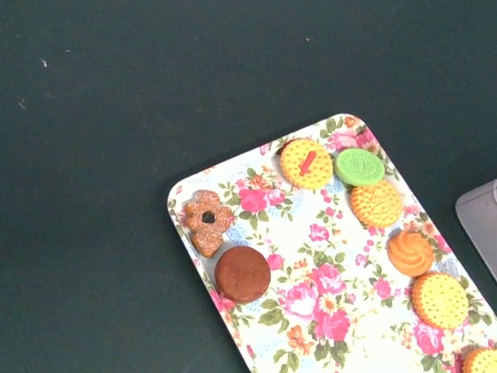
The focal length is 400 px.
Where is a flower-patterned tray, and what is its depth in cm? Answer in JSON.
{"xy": [352, 365], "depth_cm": 31.7}
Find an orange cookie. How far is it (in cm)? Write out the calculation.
Pixel: (376, 200)
Opposite edges: (371, 185), (383, 227)
Span in pixels = √((383 − 371)² + (227 − 185)²) = 44 px
Real span ≈ 3.9 cm
Depth = focal length × real span ÷ span in pixels = 400 × 3.9 ÷ 44 = 35.5 cm
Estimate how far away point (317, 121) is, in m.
0.389
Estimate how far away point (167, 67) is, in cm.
38.2
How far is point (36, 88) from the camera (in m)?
0.354
